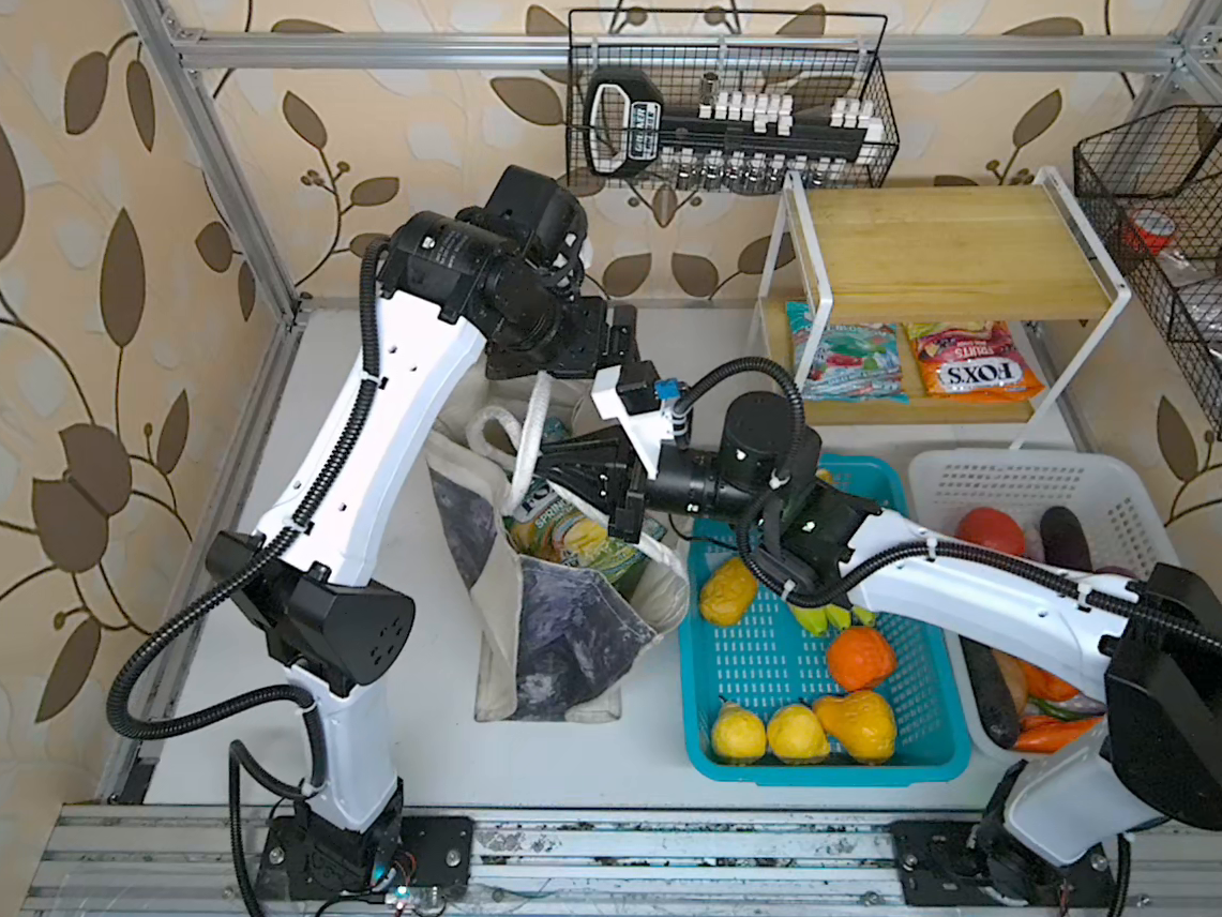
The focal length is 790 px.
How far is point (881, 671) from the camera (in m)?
0.820
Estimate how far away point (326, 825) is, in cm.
64.0
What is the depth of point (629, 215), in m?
1.144
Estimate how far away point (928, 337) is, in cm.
93.5
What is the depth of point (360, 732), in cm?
58.5
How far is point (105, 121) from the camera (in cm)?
84.0
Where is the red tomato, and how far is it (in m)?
(991, 524), 0.936 m
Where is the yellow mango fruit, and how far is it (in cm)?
(724, 600), 87.2 cm
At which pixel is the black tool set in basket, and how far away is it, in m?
(735, 143), 0.852 m
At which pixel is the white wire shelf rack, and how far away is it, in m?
(891, 296), 0.776 m
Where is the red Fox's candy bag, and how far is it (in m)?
(958, 359), 0.914 m
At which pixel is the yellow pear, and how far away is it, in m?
(864, 722), 0.781 m
